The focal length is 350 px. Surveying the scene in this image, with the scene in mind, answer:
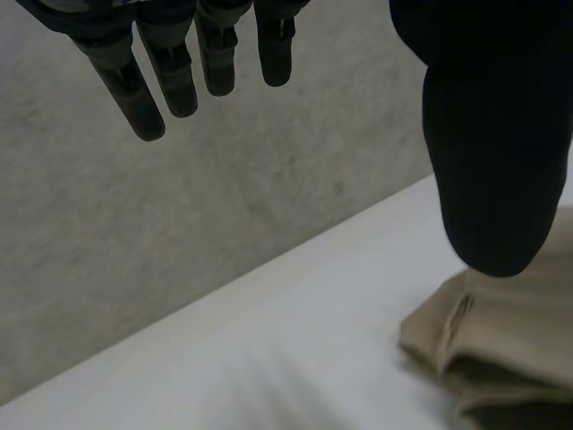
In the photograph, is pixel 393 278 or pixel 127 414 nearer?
pixel 127 414

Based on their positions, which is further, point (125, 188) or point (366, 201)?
point (366, 201)

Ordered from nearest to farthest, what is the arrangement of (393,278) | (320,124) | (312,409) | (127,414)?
1. (312,409)
2. (127,414)
3. (393,278)
4. (320,124)

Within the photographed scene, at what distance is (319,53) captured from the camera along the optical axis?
2.373 ft

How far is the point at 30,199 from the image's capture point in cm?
55.8

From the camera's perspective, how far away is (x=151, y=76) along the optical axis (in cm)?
60.9

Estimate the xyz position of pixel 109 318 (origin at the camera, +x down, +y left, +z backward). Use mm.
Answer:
(176, 311, -612)

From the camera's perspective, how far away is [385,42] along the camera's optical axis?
2.562 feet

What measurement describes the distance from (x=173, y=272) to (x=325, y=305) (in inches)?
11.74

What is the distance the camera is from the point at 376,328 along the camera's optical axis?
43.4 cm

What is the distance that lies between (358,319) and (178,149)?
42.5 centimetres

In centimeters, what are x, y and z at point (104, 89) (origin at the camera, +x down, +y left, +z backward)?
(-21.6, 30.7, -58.5)

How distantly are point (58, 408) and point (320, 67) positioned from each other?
29.27 inches

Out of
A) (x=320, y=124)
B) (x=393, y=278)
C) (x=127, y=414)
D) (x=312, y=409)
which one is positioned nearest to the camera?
(x=312, y=409)

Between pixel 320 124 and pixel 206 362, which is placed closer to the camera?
pixel 206 362

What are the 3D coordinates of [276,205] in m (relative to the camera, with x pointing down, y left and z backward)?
(-0.025, 0.022, -0.711)

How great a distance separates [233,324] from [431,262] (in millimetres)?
318

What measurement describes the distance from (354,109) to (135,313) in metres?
0.601

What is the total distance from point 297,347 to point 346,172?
0.429m

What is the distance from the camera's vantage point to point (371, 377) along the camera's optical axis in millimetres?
369

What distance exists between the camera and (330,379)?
38.4 cm

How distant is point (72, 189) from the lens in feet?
1.896

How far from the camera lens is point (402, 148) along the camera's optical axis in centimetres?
81.7
